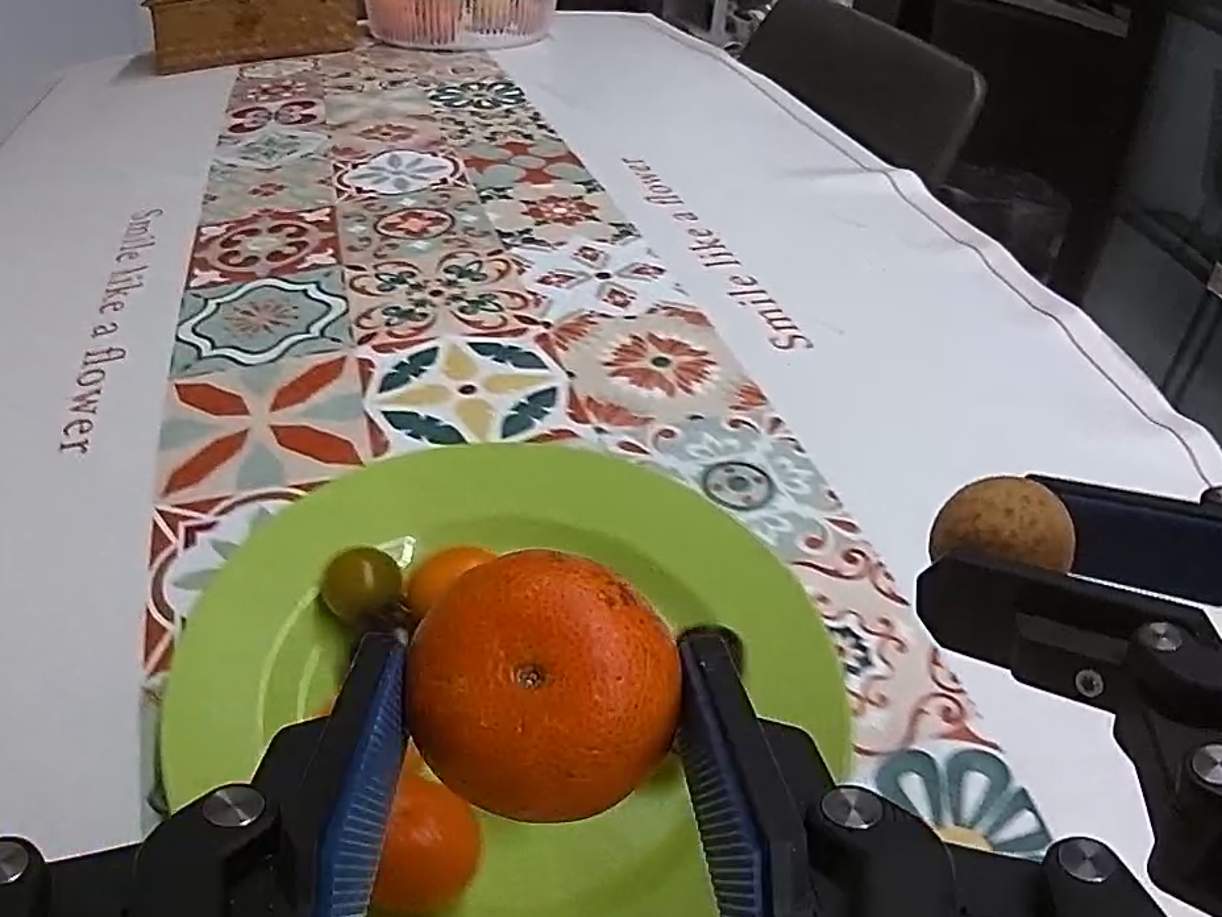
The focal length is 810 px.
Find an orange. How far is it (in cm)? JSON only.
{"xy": [539, 675], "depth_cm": 10.1}
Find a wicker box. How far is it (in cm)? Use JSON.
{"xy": [298, 9], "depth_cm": 83.3}
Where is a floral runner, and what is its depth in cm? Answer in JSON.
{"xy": [407, 270], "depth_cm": 47.1}
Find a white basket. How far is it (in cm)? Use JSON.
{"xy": [481, 3], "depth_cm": 86.6}
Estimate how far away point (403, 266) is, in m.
0.473
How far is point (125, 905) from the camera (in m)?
0.065
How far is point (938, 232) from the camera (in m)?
0.567
